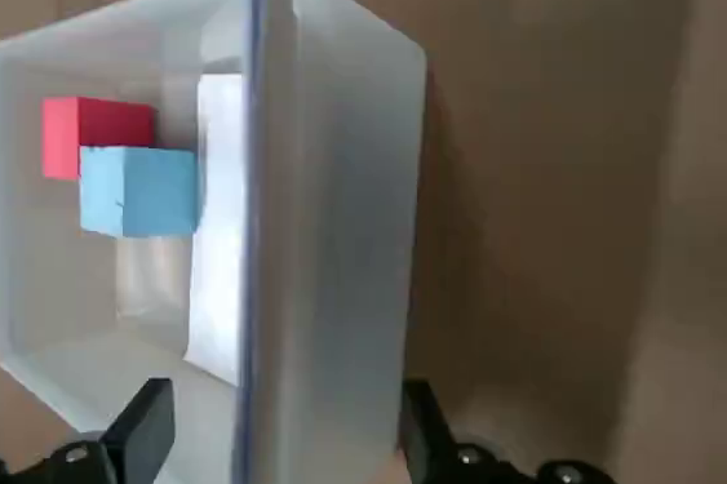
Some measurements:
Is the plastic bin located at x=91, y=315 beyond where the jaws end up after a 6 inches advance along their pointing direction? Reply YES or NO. YES
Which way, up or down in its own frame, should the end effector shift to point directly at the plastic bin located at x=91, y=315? Move down.
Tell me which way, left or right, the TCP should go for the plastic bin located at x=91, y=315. For the plastic bin located at x=91, y=315, it's left.
